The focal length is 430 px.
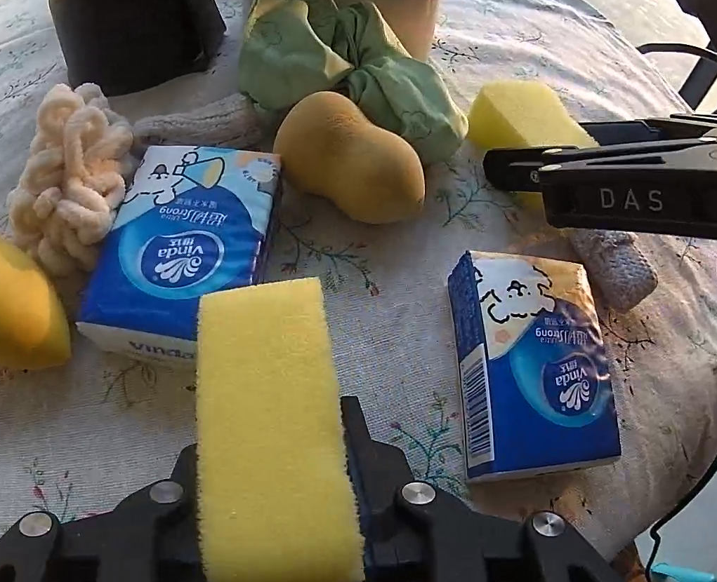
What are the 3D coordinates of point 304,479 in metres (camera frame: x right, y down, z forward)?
(-0.009, 0.033, 0.070)

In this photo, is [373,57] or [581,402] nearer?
[581,402]

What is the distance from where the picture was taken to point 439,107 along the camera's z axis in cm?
15.8

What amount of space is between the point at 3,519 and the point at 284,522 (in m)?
0.11

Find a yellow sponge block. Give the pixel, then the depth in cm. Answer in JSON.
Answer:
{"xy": [272, 414], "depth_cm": 7.7}

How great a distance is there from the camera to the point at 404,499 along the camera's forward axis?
0.08 m

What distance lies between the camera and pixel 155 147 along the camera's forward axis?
0.14 metres

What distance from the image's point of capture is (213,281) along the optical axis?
0.12m

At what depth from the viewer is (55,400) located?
4.55 inches

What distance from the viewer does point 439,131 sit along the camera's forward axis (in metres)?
0.16

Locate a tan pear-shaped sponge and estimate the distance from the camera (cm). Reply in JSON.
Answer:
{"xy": [349, 154], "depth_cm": 14.4}

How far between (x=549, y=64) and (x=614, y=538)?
0.30 meters

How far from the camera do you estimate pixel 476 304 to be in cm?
13.4

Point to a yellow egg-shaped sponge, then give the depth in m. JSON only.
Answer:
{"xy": [1, 301], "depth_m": 0.096}

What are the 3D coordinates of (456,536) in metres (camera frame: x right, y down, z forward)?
(0.019, 0.043, 0.066)

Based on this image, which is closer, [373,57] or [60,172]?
[60,172]

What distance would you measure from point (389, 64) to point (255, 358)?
13.2 cm

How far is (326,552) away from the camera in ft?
0.20

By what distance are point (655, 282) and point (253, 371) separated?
171 millimetres

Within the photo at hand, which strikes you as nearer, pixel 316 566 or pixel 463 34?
pixel 316 566
